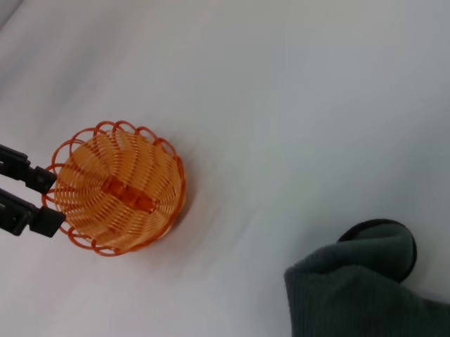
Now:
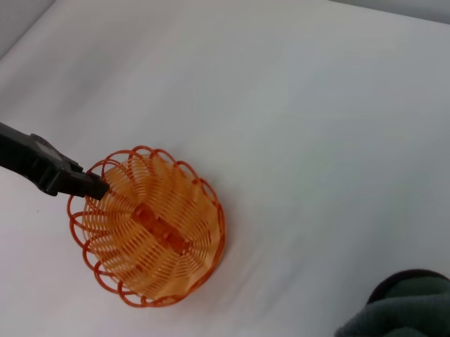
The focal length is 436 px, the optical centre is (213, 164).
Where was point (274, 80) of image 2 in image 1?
[236, 52]
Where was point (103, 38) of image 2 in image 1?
[69, 29]
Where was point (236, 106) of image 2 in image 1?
[201, 81]
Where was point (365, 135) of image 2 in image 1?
[323, 95]
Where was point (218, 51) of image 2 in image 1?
[181, 30]
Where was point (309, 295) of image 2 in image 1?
[278, 250]
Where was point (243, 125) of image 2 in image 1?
[209, 98]
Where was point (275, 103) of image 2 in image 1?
[237, 74]
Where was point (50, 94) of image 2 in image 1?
[22, 87]
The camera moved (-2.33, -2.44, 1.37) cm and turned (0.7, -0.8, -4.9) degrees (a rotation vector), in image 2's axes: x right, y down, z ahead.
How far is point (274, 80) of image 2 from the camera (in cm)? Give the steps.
In image 1: (236, 52)
Lens distortion: small
Corrected for the turn = (236, 52) rotated by (-0.7, 0.8, 4.9) degrees = (251, 60)
Parallax in x = 251 - 274 = -23 px
Pixels from centre = 251 - 213 = 38 px
Depth = (focal length * move right - pixels from centre * move ahead) / parallax = (436 * (-2.33) - 38 * 1.37) / (-23) = (-1015.88 - 52.06) / (-23) = -1067.94 / (-23) = 46.4 cm
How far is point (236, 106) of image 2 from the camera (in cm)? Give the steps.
In image 1: (201, 81)
Lens distortion: small
Corrected for the turn = (201, 81) rotated by (-0.7, 0.8, 4.9) degrees = (214, 86)
Parallax in x = 214 - 236 = -22 px
Pixels from centre = 214 - 213 = 1 px
Depth = (focal length * move right - pixels from centre * move ahead) / parallax = (436 * (-2.33) - 1 * 1.37) / (-22) = (-1015.88 - 1.37) / (-22) = -1017.25 / (-22) = 46.2 cm
